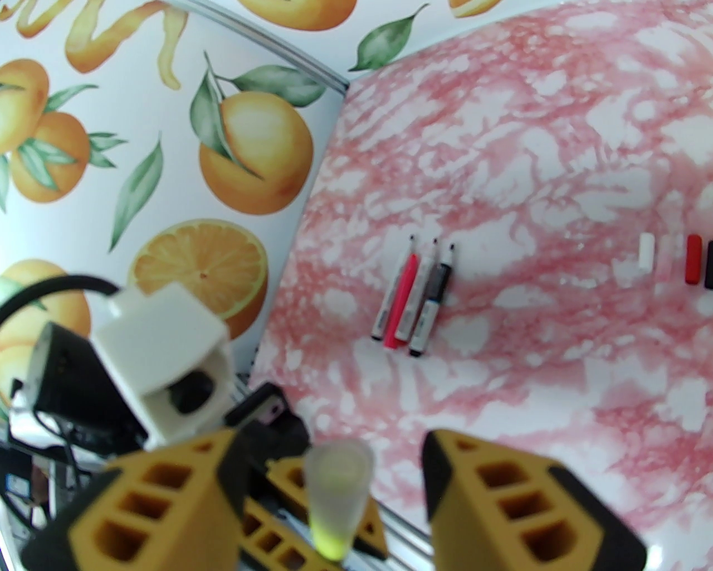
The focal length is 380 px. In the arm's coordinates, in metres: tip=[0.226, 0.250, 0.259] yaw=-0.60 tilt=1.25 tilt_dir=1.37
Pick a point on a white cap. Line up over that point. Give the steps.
White cap: at (337, 467)
Going straight down, the gripper lands at: (580, 437)
Gap right in the image ≈ 0.018 m, ignoring height (the point only appears left of the landing spot because of the viewpoint)
Gap up in the image ≈ -0.006 m
Image right, in the arm's axes = (cos(yaw), sin(yaw)) = (cos(-0.60), sin(-0.60)) = (0.825, -0.565)
Image up, in the arm's axes = (-sin(yaw), cos(yaw)) = (0.565, 0.825)
Move = gap right × image right + gap up × image up = 0.018 × (0.825, -0.565) + (-0.006) × (0.565, 0.825) = (0.011, -0.015) m
Target = tip + move = (0.226, 0.250) + (0.011, -0.015) = (0.237, 0.235) m
Distance to move = √(0.011² + (-0.015)²) = 0.019 m
Lined up before moving (within 0.02 m)? 0.019 < 0.02, so yes
